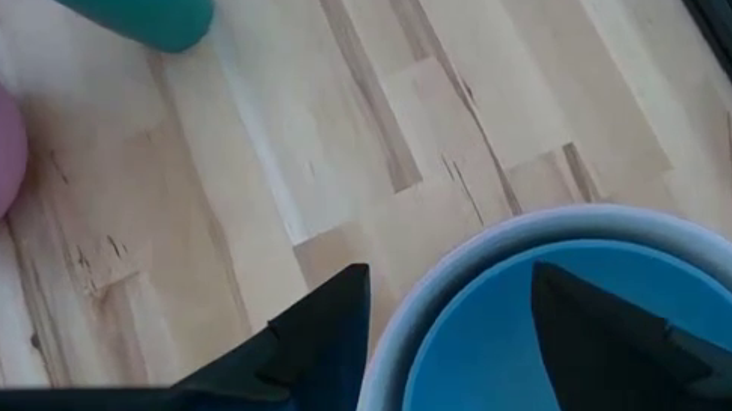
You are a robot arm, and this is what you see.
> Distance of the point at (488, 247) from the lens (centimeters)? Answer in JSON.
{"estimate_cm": 19.5}
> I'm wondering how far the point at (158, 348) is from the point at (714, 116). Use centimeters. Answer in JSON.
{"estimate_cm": 35.2}
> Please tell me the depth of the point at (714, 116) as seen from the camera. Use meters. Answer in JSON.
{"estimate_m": 0.263}
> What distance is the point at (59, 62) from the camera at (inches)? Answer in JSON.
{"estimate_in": 13.5}
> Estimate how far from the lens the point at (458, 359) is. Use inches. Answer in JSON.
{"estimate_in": 8.6}
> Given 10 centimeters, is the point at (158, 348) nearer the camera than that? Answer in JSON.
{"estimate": false}
